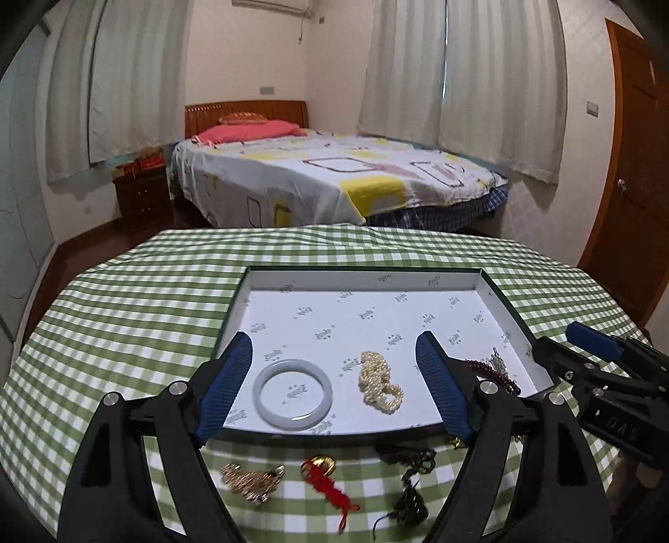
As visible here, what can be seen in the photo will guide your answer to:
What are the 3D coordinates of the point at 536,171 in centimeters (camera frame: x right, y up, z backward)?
(123.8, 60.3, -113.5)

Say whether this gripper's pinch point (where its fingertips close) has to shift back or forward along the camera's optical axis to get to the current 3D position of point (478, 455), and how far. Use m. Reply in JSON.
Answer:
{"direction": "back", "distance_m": 0.086}

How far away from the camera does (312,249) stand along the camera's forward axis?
1.352 feet

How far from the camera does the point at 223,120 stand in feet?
6.064

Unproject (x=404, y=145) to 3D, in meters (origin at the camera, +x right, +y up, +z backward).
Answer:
(0.504, 0.899, -1.669)

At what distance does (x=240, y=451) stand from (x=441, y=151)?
1.941m

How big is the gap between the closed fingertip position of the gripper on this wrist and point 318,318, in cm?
16.2

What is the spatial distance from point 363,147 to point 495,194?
0.824m

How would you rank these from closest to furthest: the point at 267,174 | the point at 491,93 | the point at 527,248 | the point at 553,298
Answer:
1. the point at 553,298
2. the point at 527,248
3. the point at 267,174
4. the point at 491,93

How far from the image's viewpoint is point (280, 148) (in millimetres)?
1152

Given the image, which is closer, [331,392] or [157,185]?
[331,392]

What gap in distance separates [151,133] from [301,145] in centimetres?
147.2

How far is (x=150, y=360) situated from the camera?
21.3 centimetres

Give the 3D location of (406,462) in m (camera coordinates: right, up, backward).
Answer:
(0.055, -0.149, -0.152)

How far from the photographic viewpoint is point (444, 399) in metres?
0.079

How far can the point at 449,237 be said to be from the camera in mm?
558

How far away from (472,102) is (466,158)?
405mm

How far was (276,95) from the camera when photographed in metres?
2.250

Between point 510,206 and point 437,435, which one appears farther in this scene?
point 510,206

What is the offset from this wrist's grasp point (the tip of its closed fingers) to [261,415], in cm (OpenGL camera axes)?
(-6.0, -8.6, -5.1)

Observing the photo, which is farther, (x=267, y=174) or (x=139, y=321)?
(x=267, y=174)

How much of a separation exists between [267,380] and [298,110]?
2.941m

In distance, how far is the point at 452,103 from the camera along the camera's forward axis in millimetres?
1377

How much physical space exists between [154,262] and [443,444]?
483mm

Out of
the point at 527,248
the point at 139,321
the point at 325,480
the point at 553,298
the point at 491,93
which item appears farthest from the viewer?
the point at 491,93

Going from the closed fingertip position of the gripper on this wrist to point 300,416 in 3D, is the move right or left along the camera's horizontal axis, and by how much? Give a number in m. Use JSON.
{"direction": "left", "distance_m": 0.027}

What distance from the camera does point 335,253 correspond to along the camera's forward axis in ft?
1.332
